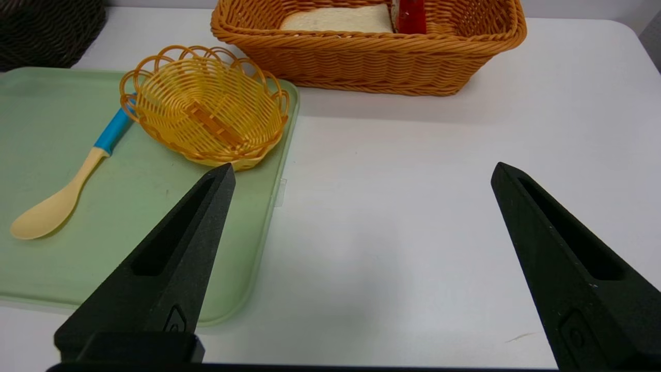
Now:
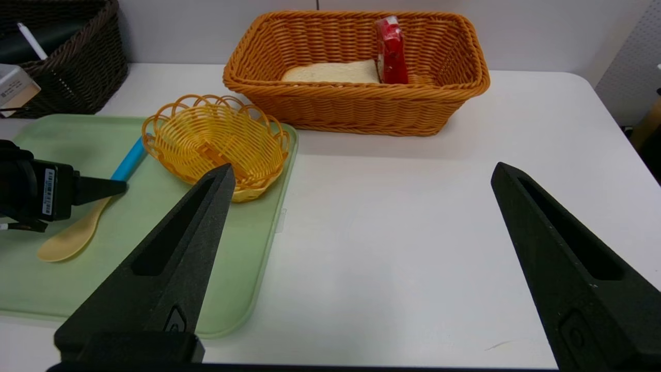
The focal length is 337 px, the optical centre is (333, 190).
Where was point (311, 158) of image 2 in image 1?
[313, 121]
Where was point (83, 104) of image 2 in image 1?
[55, 55]
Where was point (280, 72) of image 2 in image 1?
[278, 18]
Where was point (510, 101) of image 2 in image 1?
[541, 54]
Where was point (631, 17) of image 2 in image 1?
out of view
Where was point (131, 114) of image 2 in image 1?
[111, 68]
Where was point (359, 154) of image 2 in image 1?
[368, 117]
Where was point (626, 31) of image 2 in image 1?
out of view
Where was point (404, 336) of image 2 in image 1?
[416, 326]
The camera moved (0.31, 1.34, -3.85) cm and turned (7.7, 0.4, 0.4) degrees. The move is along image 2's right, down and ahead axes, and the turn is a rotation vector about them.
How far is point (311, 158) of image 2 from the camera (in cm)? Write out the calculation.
Same point in image 1: (313, 121)
Lens distortion: small
With the camera's turn undone = (313, 121) rotated by (-7.7, -0.4, -0.4) degrees = (311, 167)
Shift in y = 167 - 158 = 9 px, too small to triangulate
Estimated depth ≈ 40.6 cm
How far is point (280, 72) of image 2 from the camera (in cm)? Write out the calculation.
Same point in image 1: (278, 18)
Lens distortion: small
With the camera's turn undone = (278, 18) rotated by (-7.7, -0.4, -0.4) degrees = (278, 72)
Shift in x = 278 - 280 = -2 px, too small to triangulate
Estimated depth ≈ 49.2 cm
